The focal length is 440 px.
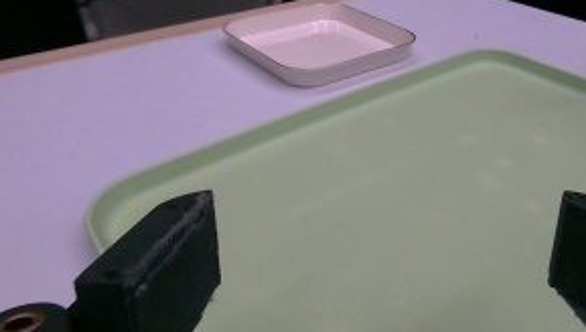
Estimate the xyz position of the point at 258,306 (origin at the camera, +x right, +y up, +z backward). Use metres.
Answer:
(-0.015, -0.063, -0.198)

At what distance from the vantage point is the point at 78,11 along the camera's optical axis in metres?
1.622

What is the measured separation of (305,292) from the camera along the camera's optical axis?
0.202 m

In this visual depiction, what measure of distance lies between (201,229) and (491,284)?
0.166 m

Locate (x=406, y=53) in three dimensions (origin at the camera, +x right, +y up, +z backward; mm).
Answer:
(110, 108, -420)

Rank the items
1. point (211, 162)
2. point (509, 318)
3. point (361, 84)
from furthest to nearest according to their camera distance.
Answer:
point (361, 84), point (211, 162), point (509, 318)

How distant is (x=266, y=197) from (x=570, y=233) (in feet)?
0.644

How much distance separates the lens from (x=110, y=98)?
0.380 metres

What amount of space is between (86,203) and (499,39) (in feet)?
1.408

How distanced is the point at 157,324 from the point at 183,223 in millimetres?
18

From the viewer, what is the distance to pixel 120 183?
260mm

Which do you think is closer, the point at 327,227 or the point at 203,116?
the point at 327,227

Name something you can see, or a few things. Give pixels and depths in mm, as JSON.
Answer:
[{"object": "lip", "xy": [104, 213], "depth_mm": 248}]

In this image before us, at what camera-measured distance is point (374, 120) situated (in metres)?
0.324

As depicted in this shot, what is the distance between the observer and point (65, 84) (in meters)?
0.404

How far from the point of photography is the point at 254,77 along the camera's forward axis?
401 millimetres

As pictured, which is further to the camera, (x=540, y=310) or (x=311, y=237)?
(x=311, y=237)

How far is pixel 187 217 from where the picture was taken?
8.2 cm
